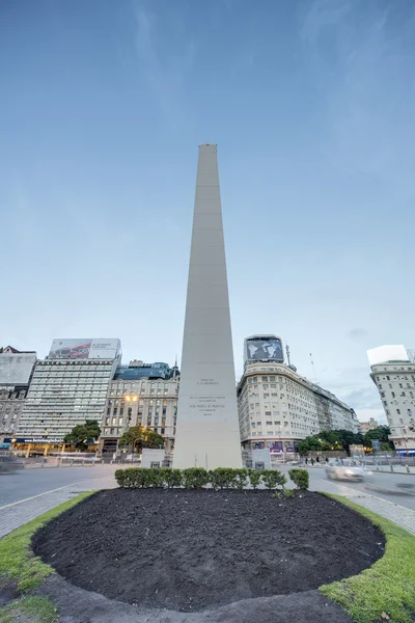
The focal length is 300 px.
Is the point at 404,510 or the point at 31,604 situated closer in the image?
the point at 31,604

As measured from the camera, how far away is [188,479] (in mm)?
10836

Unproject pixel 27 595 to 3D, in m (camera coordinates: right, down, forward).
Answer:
(-2.15, 3.38, 3.56)

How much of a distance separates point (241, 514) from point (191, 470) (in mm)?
4309

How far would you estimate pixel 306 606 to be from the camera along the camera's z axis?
3287mm

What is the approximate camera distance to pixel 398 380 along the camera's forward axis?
3091 inches

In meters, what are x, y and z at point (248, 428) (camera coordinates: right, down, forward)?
(10.24, 29.18, 74.69)

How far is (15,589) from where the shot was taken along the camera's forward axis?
3715 millimetres

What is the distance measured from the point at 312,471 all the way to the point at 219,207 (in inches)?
1017

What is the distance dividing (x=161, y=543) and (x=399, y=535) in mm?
4768

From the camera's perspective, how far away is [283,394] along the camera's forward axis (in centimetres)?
7412

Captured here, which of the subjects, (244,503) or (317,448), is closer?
(244,503)

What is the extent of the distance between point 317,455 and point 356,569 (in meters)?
59.2

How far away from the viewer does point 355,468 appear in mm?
21797

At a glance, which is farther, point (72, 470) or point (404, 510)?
point (72, 470)

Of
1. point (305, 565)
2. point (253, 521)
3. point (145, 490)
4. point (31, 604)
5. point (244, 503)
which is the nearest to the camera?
point (31, 604)

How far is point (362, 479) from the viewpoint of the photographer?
20750 mm

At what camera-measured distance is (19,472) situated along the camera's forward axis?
22359mm

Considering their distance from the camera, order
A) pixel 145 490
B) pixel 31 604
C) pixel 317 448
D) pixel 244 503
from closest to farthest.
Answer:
1. pixel 31 604
2. pixel 244 503
3. pixel 145 490
4. pixel 317 448

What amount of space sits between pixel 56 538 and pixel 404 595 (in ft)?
18.9

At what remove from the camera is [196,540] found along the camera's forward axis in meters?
5.25

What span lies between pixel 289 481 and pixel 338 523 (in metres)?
9.74

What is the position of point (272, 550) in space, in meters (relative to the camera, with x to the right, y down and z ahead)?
(1.04, 3.85, 4.81)
